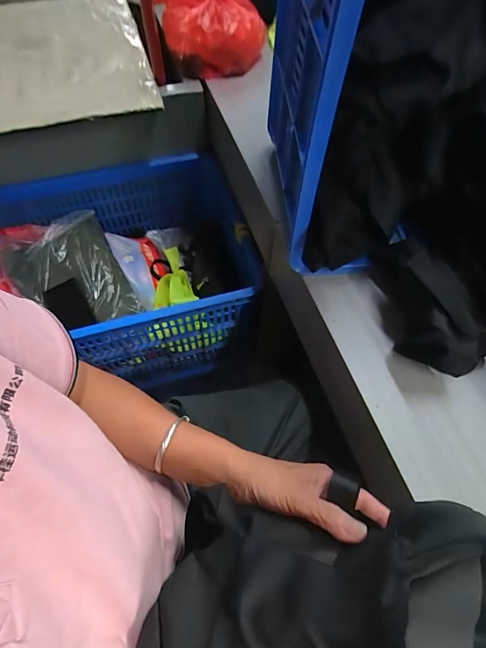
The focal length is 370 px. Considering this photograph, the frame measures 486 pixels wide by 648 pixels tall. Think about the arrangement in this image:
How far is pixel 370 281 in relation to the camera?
544 mm

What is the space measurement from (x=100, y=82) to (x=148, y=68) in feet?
0.371

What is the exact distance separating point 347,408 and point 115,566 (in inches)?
17.19

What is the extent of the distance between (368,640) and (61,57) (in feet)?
3.270

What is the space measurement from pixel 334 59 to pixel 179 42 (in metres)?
0.584

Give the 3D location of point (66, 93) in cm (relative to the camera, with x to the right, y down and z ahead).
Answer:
(-32.5, -41.8, 71.3)

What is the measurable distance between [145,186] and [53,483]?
0.783 m

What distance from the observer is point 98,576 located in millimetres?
239

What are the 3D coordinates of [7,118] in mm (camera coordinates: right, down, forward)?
(-420, -360, 687)

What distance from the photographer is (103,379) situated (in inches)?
15.96

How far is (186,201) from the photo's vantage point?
920 mm

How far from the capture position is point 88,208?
34.72 inches

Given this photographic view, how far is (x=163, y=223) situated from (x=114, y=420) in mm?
697

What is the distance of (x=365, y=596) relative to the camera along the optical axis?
0.800 ft

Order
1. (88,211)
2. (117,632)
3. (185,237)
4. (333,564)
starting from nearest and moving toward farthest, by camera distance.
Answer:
(117,632)
(333,564)
(88,211)
(185,237)

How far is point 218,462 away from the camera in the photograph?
346mm

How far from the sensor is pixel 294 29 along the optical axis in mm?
488

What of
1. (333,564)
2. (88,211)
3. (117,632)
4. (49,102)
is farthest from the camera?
(88,211)

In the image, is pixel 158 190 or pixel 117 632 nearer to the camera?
pixel 117 632

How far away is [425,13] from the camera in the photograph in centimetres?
40.5

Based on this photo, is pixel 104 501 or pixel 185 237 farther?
pixel 185 237

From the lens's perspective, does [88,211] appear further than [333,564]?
Yes

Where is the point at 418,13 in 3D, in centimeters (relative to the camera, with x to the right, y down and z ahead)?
(18.3, -32.0, 40.5)
